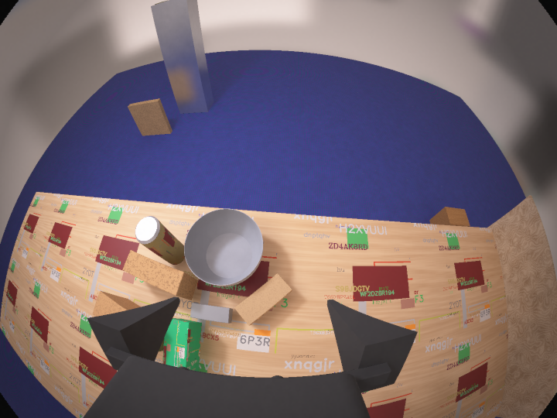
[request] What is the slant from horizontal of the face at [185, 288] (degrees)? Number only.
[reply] 90
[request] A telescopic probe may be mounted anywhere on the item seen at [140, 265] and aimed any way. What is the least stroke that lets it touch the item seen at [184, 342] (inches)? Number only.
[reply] 1.7
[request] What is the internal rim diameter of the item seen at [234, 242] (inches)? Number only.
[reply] 5.8
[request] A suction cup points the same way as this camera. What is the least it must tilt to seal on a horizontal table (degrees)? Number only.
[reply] 30
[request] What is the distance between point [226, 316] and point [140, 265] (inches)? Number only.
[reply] 7.4
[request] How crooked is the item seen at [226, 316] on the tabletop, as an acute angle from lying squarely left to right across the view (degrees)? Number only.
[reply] 2
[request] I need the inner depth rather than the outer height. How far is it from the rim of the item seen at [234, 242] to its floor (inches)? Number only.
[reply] 2.5
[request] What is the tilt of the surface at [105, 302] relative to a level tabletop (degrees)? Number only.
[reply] 1
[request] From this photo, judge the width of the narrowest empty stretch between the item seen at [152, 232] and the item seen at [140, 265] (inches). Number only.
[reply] 0.5
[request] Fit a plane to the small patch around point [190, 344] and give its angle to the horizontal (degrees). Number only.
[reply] 88
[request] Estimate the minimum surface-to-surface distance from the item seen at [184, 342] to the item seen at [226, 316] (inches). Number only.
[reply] 0.3
